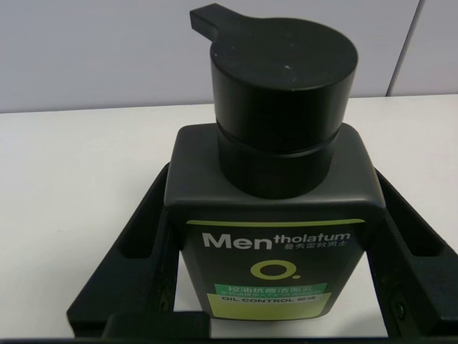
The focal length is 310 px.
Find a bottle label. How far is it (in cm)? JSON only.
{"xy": [273, 266], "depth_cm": 10.7}
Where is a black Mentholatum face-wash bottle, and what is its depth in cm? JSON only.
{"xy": [275, 203], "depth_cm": 8.5}
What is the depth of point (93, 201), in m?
0.213
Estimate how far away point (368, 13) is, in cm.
22.8
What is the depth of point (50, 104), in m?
0.292
